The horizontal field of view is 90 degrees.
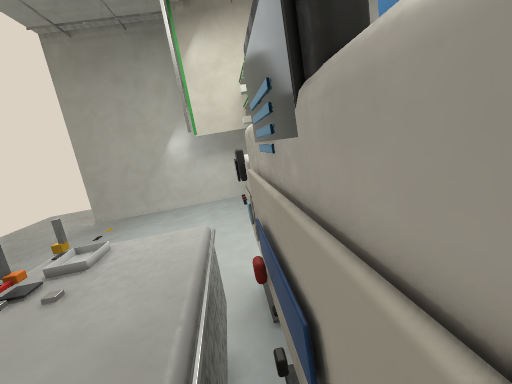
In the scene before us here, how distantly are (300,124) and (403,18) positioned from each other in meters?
0.171

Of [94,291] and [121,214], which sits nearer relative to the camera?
[94,291]

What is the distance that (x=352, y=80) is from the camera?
0.167 metres

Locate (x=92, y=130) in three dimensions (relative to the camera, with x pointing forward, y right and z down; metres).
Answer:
(5.623, -3.614, -1.360)

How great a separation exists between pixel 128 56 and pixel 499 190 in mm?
6726

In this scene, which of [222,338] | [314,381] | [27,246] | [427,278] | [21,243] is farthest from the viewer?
[21,243]

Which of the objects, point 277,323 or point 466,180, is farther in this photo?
point 277,323

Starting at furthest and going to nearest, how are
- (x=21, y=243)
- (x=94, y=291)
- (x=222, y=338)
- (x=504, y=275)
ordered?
(x=21, y=243), (x=222, y=338), (x=94, y=291), (x=504, y=275)

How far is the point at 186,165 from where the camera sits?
19.688 ft

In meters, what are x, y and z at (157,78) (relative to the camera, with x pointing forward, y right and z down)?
(5.602, -2.169, -2.499)

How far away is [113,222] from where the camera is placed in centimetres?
578.4

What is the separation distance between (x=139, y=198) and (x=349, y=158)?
21.194 ft

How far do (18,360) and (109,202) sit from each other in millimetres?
6030

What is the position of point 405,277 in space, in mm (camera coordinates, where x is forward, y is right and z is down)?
(150, 88, 50)

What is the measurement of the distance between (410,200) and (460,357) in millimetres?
69

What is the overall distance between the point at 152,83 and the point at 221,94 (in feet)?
5.377

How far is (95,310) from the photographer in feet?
2.549

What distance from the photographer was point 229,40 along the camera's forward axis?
201.76 inches

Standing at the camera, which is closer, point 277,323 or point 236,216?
point 277,323

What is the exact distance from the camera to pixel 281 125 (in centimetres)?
38.2

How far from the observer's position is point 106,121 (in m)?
5.626

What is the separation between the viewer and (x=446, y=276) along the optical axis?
119 millimetres

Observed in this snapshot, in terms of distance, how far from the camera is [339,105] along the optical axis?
19.0cm
